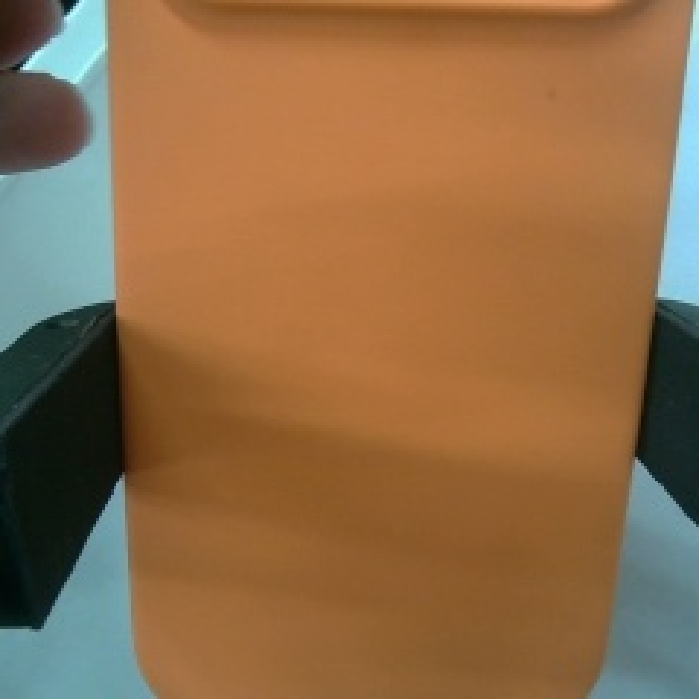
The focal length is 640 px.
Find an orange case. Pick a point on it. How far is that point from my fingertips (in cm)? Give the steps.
Where the fingertips would meet: pixel (384, 386), depth ≈ 11.2 cm
Orange case: pixel (391, 158), depth ≈ 7.6 cm
Ahead = object depth - fingertip depth = 7.6 - 11.2 = -3.6 cm
Right of the fingertips ≈ -0.2 cm
Down from the fingertips ≈ -2.9 cm
Total distance = √(ahead² + right² + down²) = √((-3.6)² + (-0.2)² + (-2.9)²) = 4.6 cm
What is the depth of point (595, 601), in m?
0.086
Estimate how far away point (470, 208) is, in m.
0.077
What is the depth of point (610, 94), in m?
0.078
